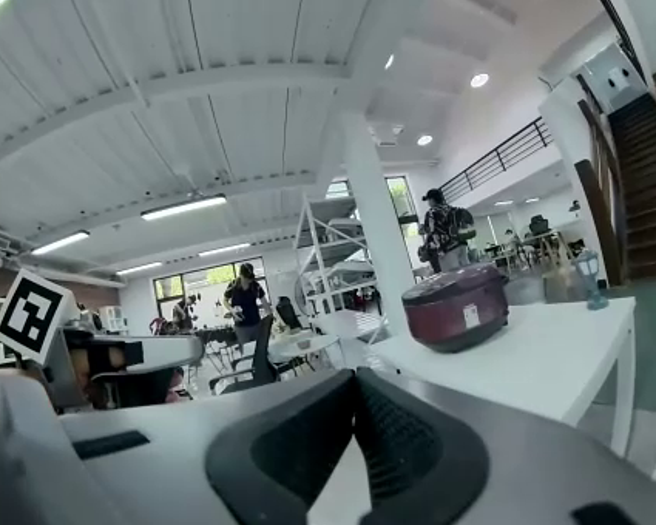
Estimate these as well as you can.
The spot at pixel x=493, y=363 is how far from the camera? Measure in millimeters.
479 mm
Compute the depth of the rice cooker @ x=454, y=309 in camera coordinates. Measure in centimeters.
58.7 cm
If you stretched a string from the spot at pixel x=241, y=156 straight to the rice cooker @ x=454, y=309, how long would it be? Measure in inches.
120.5 in
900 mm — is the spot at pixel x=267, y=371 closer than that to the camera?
no
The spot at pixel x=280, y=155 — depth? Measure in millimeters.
2994 mm
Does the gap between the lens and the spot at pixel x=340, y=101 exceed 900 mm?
yes
